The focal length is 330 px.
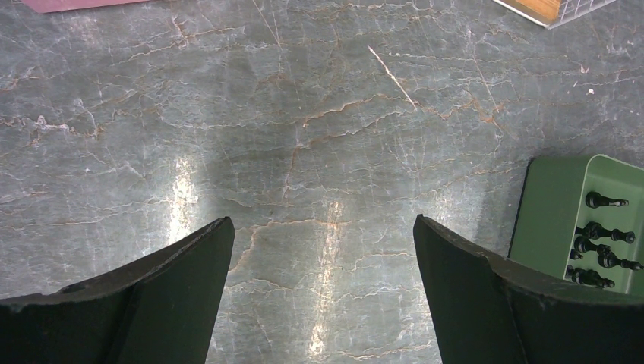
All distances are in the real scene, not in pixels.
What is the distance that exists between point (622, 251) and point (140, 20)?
52.6cm

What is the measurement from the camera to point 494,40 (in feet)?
1.009

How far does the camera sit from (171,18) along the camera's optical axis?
23.3 cm

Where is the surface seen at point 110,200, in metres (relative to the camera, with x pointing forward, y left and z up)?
(0.229, 0.153, -0.013)

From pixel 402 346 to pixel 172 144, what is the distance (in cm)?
26.4

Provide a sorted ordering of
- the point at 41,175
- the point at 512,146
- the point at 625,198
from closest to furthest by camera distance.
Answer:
1. the point at 41,175
2. the point at 512,146
3. the point at 625,198

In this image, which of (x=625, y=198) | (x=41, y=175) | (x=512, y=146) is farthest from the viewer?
(x=625, y=198)

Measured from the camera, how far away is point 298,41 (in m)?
0.258

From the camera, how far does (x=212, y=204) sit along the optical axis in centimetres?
24.8

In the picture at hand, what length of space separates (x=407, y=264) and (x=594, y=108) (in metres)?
0.267

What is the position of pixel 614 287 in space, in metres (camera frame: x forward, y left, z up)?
(0.365, -0.323, -0.118)

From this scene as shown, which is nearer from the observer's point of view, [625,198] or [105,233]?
[105,233]

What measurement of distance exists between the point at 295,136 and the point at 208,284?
6.48 inches

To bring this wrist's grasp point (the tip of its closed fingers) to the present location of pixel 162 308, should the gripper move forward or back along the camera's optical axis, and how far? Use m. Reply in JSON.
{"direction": "back", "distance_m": 0.066}

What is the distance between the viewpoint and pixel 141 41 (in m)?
0.229

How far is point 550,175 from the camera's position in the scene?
302 millimetres

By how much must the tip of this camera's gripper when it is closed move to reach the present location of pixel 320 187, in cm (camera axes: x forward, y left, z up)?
(12.1, 0.3, 1.4)

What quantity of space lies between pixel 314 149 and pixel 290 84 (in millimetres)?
55

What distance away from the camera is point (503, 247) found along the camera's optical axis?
12.76 inches

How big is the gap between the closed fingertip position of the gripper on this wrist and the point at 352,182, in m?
0.132

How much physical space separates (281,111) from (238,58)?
5.0 centimetres

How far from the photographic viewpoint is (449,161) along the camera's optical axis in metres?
0.302

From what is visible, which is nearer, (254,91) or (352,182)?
(254,91)

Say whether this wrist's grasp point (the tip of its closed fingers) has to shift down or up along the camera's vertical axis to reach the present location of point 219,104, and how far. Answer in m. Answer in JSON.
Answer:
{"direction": "up", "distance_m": 0.077}

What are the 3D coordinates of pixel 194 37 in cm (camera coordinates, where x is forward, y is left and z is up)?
(23.8, 9.7, 10.6)

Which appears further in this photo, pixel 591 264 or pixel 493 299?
pixel 591 264

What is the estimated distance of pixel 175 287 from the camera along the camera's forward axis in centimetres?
9.0
